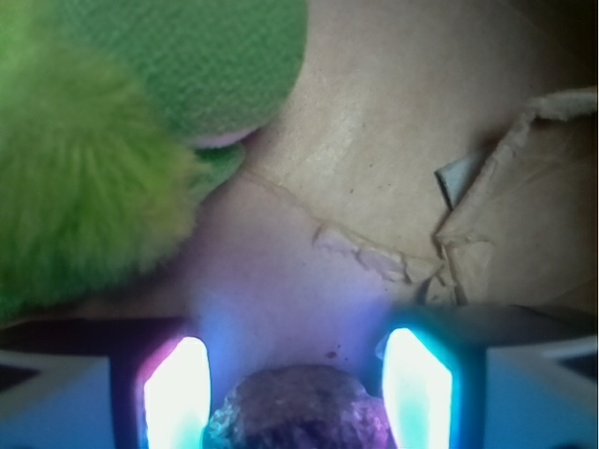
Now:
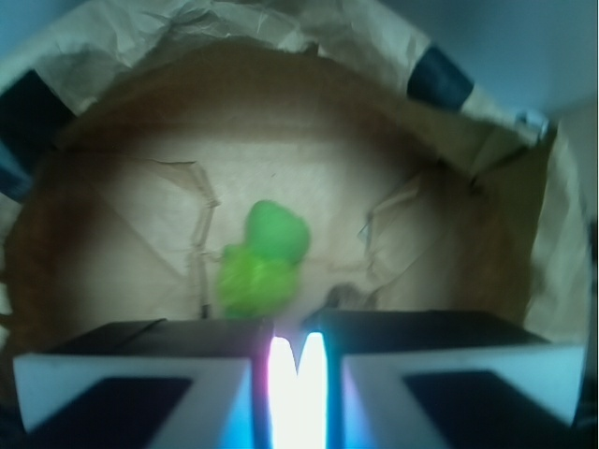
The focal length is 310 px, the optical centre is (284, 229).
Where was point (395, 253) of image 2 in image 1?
[506, 265]
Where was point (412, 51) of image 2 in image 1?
out of view
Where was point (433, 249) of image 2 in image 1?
[583, 289]
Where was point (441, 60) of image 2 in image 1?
moved
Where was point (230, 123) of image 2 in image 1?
out of view
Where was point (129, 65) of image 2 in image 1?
out of view
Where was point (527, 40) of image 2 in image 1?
out of view
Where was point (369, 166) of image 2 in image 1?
[523, 13]
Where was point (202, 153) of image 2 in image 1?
out of view
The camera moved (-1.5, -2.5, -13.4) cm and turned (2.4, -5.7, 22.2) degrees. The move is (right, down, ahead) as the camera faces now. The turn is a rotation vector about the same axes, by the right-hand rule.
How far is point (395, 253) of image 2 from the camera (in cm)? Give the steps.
Match in image 1: (506, 265)
Lens distortion: too large to triangulate
Depth ≈ 19.4 cm
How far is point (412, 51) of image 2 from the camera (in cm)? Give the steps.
Match in image 1: out of view, so can't triangulate
Depth ≈ 9.4 cm
